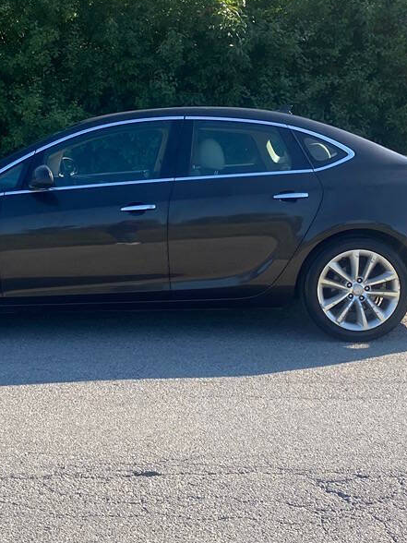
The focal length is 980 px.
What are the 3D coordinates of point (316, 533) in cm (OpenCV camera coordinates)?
(45, 106, 409)

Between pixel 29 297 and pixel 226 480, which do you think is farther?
pixel 29 297

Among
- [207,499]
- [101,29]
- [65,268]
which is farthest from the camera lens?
[101,29]

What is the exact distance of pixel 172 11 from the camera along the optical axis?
11262 millimetres

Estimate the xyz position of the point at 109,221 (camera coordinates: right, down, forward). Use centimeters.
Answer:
(-68, -36, 706)

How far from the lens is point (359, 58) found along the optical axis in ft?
38.2

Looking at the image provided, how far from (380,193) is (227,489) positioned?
335 centimetres

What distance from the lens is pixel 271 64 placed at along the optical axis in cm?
1148

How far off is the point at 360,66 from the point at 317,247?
4983 mm

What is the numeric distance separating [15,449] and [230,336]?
273 centimetres

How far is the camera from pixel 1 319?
25.9ft

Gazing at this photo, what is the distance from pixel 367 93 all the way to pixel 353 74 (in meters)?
0.30

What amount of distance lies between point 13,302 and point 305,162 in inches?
94.1

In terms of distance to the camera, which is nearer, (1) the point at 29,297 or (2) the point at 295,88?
(1) the point at 29,297

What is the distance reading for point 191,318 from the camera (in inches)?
315

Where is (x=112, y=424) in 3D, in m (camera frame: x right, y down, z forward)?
(-0.50, 0.83, 5.38)

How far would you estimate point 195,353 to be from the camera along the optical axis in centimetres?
690

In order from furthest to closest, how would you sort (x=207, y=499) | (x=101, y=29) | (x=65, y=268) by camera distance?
(x=101, y=29), (x=65, y=268), (x=207, y=499)

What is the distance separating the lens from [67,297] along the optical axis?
281 inches

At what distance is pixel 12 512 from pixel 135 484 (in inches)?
23.9

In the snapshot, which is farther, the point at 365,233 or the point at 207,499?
the point at 365,233

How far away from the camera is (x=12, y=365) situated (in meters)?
6.54

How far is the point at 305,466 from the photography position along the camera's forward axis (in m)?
4.78
